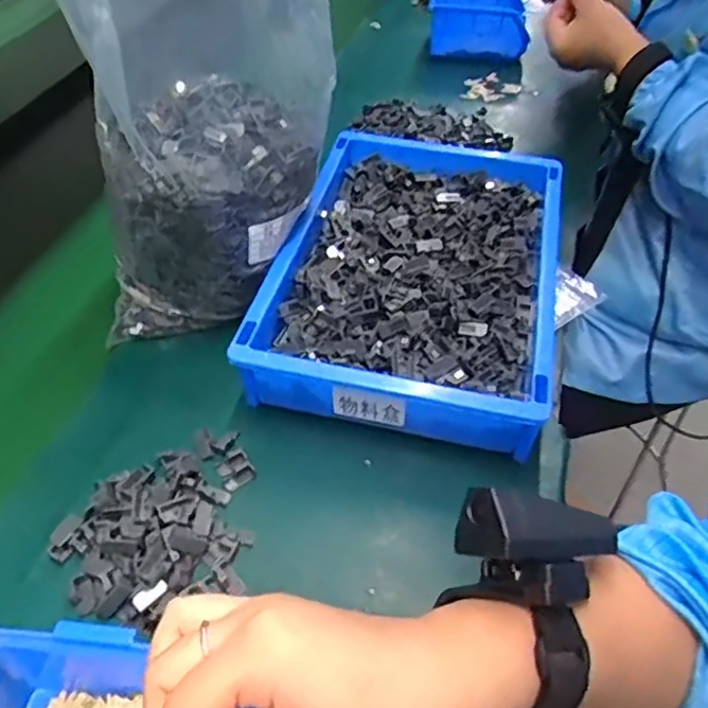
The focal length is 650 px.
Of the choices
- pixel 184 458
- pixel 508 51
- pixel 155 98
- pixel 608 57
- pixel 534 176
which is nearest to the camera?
pixel 184 458

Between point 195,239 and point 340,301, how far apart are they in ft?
0.382

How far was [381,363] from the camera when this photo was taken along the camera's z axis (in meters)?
0.464

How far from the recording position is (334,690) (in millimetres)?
224

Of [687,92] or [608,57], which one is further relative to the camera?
[608,57]

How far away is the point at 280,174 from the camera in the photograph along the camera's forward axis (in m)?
0.459

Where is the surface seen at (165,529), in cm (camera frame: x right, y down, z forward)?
(-11.5, 10.7, 40.0)

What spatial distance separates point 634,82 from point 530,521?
56.4cm

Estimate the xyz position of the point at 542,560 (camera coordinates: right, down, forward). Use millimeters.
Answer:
(78, 85, 270)

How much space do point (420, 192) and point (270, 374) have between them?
258mm

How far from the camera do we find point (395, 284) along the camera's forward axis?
511 mm

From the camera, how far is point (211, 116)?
488 millimetres

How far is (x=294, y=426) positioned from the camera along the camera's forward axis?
1.530ft

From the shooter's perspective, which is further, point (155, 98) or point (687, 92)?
point (687, 92)

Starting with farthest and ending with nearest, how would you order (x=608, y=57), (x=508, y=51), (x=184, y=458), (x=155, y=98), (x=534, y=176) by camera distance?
(x=508, y=51) > (x=608, y=57) > (x=534, y=176) > (x=155, y=98) > (x=184, y=458)

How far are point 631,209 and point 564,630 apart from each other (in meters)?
0.556

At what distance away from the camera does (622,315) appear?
0.797m

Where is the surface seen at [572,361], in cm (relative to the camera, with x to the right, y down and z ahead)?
(27.3, 1.0, 81.8)

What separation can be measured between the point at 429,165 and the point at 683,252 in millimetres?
312

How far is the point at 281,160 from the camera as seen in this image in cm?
46.1

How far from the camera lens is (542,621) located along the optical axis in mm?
263

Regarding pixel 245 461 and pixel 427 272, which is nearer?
pixel 245 461

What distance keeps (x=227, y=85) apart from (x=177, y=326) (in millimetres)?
194
